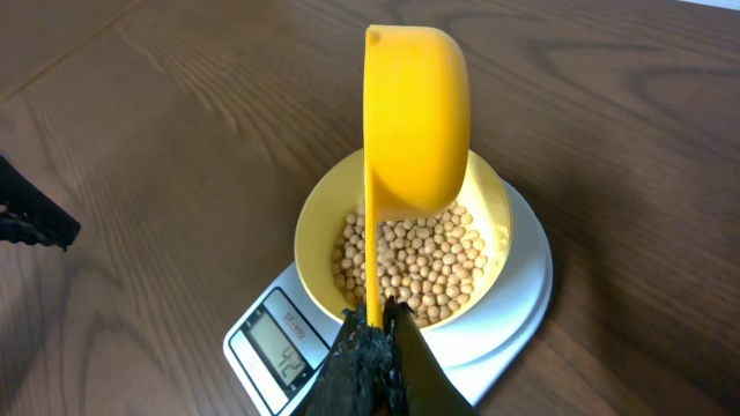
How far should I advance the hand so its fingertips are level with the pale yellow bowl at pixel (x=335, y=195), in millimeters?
149 mm.
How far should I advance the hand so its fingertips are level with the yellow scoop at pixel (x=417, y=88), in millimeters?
34 mm.
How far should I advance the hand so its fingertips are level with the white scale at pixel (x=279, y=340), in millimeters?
121 mm.
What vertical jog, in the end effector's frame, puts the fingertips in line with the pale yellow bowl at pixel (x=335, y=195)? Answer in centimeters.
Down: 2.3 cm.
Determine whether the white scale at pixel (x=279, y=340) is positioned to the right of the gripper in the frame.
No.
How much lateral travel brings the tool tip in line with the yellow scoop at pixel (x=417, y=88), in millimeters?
Right: 14 mm.
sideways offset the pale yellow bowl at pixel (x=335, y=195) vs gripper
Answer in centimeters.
Left: 2.0 cm.
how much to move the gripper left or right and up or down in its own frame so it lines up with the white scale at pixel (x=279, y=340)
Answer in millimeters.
Left: 60 mm, then down: 118 mm.
